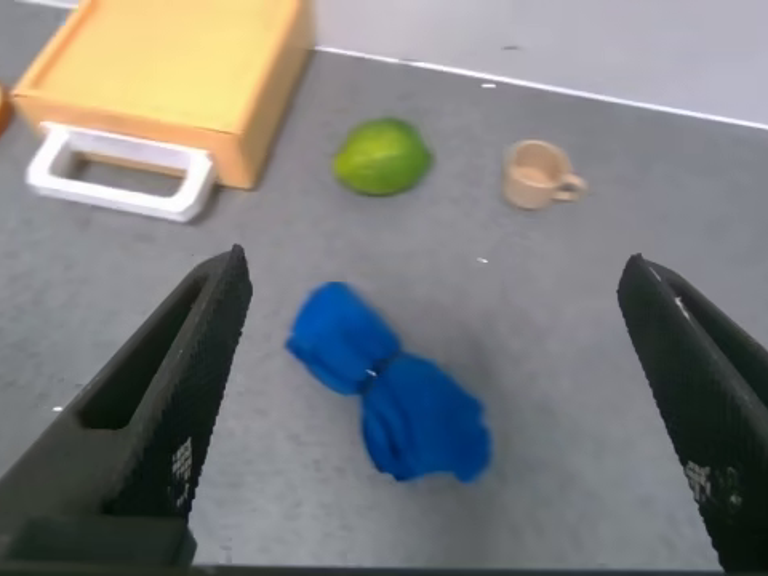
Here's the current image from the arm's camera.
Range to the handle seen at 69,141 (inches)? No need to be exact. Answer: It's about 18in away.
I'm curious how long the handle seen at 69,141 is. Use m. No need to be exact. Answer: It's about 0.15m long.
